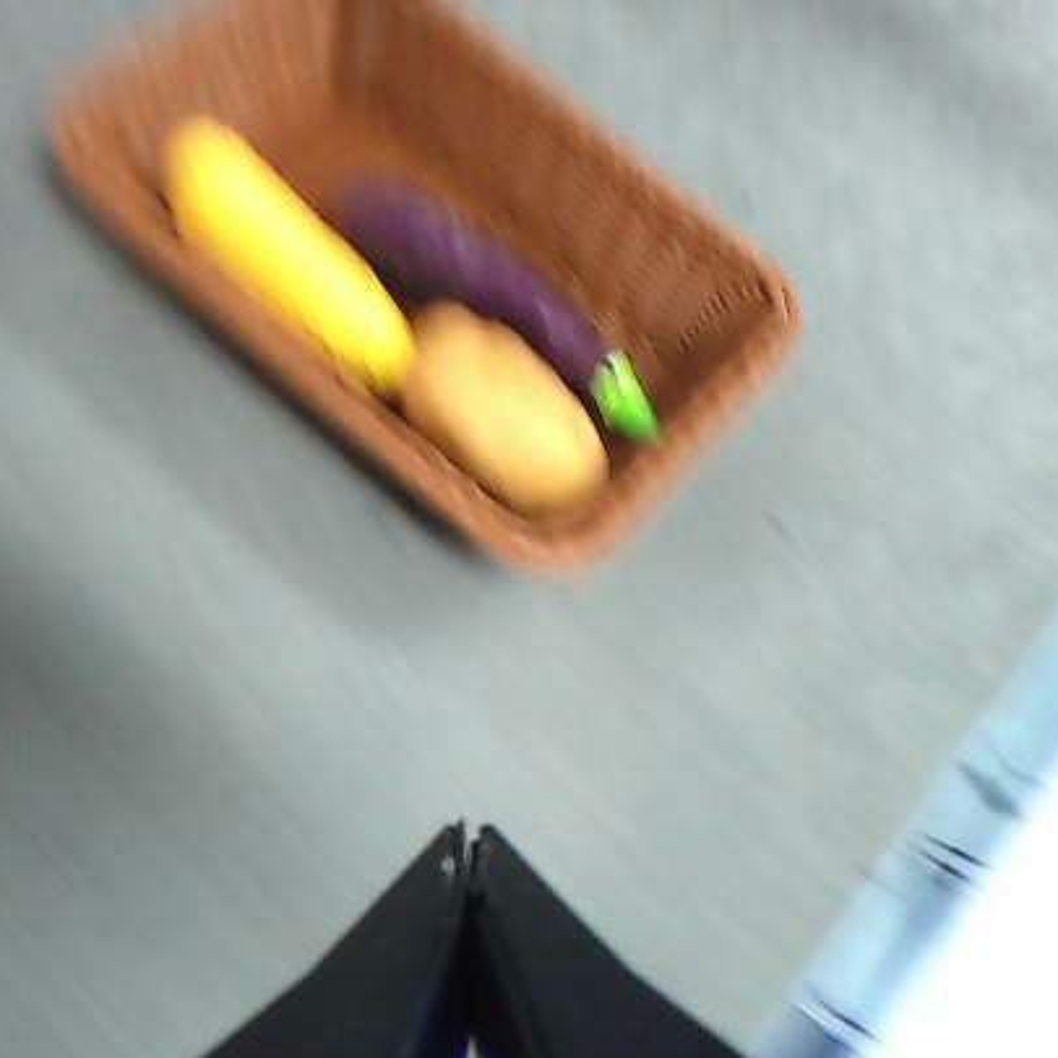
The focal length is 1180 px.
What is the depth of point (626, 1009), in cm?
9.0
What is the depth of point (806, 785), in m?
0.504
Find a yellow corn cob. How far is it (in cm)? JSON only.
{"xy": [235, 209], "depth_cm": 50.5}
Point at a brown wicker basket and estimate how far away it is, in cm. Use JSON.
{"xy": [340, 89], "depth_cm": 59.6}
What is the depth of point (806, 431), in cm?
57.4
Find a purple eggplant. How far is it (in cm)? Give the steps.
Pixel: (428, 254)
Endpoints: (346, 200), (647, 401)
Size in pixels = sqrt((647 - 346)^2 + (401 - 200)^2) = 362 px
Physical size: about 16.0 cm
Depth = focal length * physical size / size in pixels = 1180 * 16.0 / 362 = 52.2 cm
